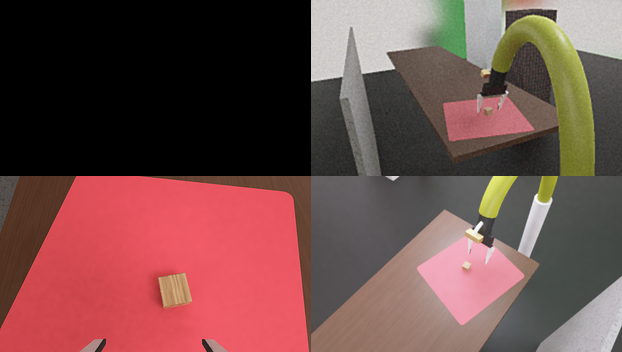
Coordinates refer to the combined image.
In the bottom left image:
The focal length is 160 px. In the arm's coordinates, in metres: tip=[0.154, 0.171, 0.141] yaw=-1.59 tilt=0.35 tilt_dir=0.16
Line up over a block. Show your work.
Block: pixel (174, 290)
Spot straight below the gripper: (156, 337)
Offset right in the image ≈ 0.019 m
Offset up in the image ≈ 0.044 m
Image right, in the arm's axes = (cos(yaw), sin(yaw)) = (cos(-1.59), sin(-1.59)) = (-0.019, -1.000)
Image up, in the arm's axes = (-sin(yaw), cos(yaw)) = (1.000, -0.019)
Move = offset right · image right + offset up · image up = 0.019 · (-0.019, -1.000) + 0.044 · (1.000, -0.019) = (0.044, -0.020) m
Goal = tip + move = (0.154, 0.171) + (0.044, -0.020) = (0.198, 0.151) m
Length of the move = √(0.044² + (-0.020)²) = 0.048 m
Lined up before moving (within 0.02 m)? 0.048 ≥ 0.02, so no
